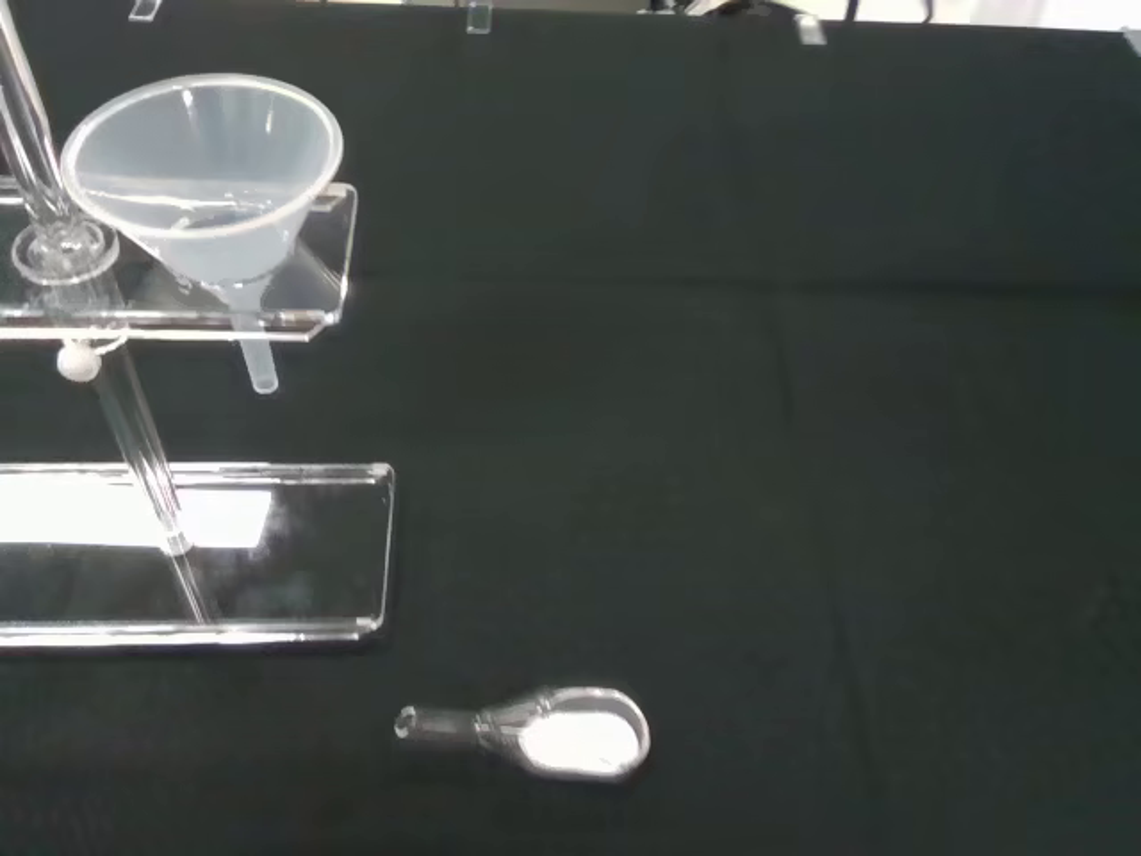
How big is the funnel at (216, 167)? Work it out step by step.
Actual span: about 7.8 cm
Opposite edges: (123, 94), (297, 231)
Span in the image = sqrt((297 - 123)^2 + (231 - 94)^2) = 221 px
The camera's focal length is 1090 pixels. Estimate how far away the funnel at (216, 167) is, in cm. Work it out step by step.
Depth = focal length * actual span / span in the image = 1090 * 7.8 / 221 = 38.5 cm
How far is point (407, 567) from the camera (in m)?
0.524
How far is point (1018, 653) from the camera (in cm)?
51.3
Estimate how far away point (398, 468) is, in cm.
56.6
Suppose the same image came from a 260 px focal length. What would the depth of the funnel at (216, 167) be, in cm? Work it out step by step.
Depth = focal length * actual span / span in the image = 260 * 7.8 / 221 = 9.2 cm
